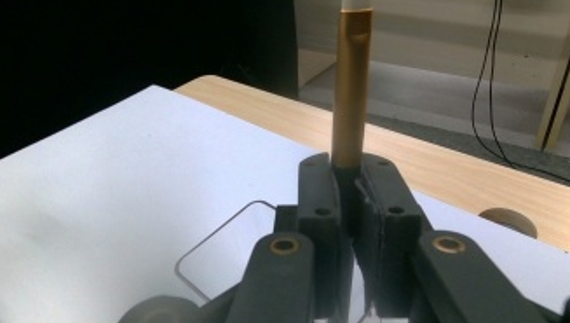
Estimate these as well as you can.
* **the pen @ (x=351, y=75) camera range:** 0.090 meters
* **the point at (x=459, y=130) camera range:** 1.561 meters
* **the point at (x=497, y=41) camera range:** 1.224 meters
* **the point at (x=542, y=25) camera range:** 1.114 meters
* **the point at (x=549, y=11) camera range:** 1.083 meters
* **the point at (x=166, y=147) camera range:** 0.475 meters
